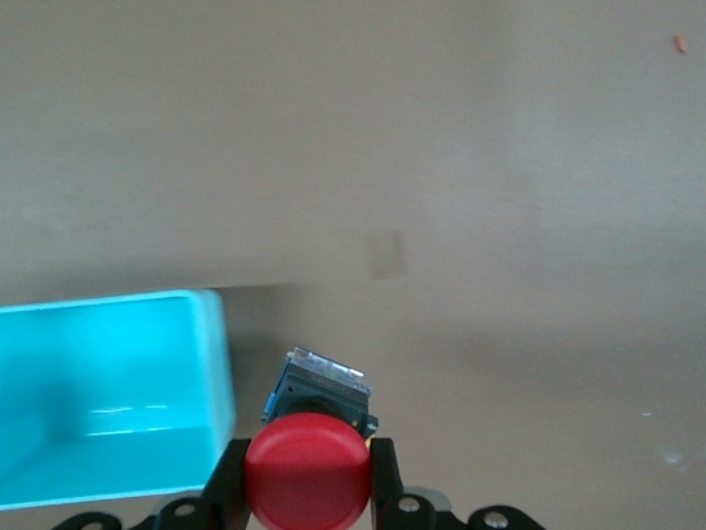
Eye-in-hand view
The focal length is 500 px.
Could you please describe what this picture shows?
A robot or hand-held gripper with black parts and a round red piece is seen over a plain greyish surface, with a bright blue plastic bin to the left and a tiny reddish bit near the top right corner.
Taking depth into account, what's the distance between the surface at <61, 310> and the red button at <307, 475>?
10.1 inches
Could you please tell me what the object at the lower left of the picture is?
A bright blue plastic bin.
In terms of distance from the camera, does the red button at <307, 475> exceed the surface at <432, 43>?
no
